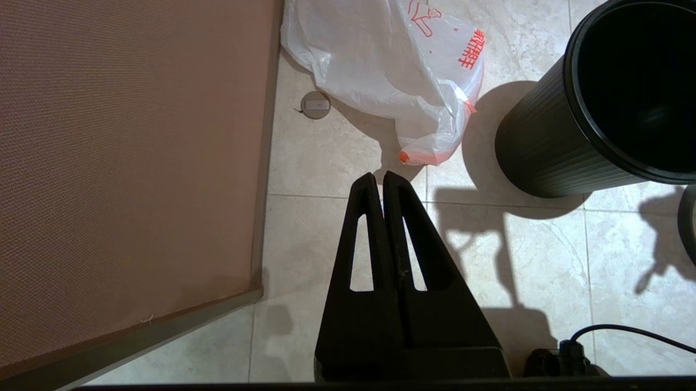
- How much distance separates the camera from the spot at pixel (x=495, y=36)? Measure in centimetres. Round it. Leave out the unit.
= 75
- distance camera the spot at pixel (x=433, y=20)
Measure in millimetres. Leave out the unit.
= 657
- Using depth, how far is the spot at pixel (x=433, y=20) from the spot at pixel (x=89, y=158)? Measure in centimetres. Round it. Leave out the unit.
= 63
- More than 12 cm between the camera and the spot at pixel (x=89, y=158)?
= yes
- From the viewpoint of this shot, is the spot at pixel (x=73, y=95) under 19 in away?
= yes
